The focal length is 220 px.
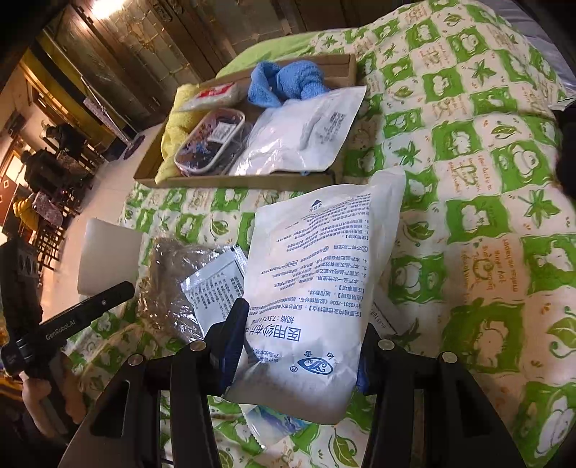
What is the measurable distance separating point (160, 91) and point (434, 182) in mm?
2132

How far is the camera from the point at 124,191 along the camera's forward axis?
4.963 feet

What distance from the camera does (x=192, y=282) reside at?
201mm

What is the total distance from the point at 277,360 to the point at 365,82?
0.33m

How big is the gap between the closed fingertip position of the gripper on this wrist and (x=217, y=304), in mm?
95

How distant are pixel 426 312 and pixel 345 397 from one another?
0.09 meters

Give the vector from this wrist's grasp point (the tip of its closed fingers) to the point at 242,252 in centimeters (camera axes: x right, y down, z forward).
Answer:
(-4.8, -3.1, 7.5)

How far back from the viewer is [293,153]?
0.608 ft

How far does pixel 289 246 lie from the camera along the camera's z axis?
0.12 meters

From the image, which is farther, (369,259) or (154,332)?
(154,332)

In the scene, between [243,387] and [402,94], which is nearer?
[243,387]

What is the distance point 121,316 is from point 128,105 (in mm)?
2476

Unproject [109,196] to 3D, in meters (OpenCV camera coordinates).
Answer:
(-1.817, -0.494, 1.620)

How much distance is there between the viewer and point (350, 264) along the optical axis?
91 mm

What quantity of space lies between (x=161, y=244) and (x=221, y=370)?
223 mm

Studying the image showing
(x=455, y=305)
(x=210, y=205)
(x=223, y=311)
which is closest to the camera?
(x=455, y=305)

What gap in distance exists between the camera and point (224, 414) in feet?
0.52

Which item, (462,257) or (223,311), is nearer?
(462,257)

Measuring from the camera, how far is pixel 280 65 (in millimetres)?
269

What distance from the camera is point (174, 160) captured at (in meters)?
0.26

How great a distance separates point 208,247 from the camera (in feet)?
0.76

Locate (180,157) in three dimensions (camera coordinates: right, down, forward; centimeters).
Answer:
(-15.4, -12.1, 26.1)

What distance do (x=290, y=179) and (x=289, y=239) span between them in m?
0.10

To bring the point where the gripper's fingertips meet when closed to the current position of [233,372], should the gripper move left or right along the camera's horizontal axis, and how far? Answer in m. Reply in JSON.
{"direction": "left", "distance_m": 0.025}

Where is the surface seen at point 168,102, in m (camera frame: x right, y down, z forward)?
(-1.109, -1.280, 1.456)

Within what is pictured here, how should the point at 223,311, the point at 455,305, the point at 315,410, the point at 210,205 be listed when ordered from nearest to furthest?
the point at 315,410
the point at 455,305
the point at 223,311
the point at 210,205

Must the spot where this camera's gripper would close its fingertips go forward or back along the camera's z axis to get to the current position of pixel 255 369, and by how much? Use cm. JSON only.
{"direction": "back", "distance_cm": 4.3}
